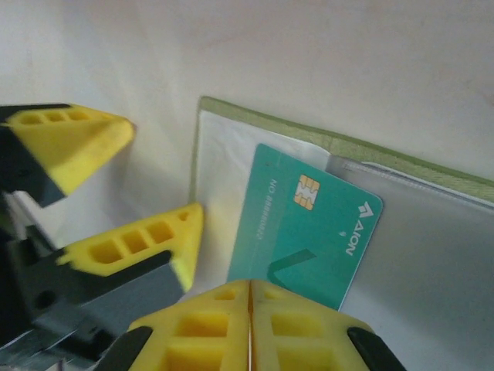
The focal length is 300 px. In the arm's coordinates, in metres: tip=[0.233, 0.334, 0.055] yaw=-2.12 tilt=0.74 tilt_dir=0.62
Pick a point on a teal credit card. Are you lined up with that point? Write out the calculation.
Teal credit card: at (307, 222)
Spot straight below the gripper: (312, 253)
Error right in the picture ≈ -0.003 m
Error up in the picture ≈ 0.012 m
Picture right, in the arm's axes = (cos(yaw), sin(yaw)) = (cos(-2.12), sin(-2.12)) = (-0.522, -0.853)
Picture up, in the arm's axes = (-sin(yaw), cos(yaw)) = (0.853, -0.522)
Move = error right · picture right + error up · picture up = -0.003 · (-0.522, -0.853) + 0.012 · (0.853, -0.522) = (0.012, -0.004) m
Target = tip + move = (0.233, 0.334) + (0.012, -0.004) = (0.245, 0.330) m
Distance to move = √(0.012² + (-0.004)²) = 0.013 m
Lined up (within 0.02 m)? 0.013 < 0.02, so yes
